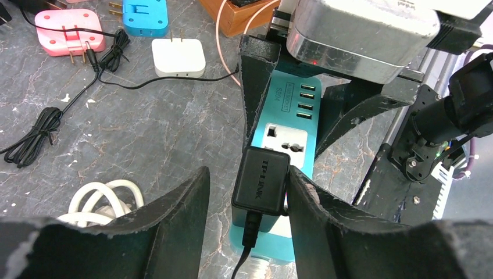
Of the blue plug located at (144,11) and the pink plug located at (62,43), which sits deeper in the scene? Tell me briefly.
It would be the blue plug.
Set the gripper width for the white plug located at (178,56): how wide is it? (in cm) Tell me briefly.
Roughly 6.4 cm.
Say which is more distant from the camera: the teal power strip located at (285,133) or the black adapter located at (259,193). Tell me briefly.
The teal power strip lies farther out.
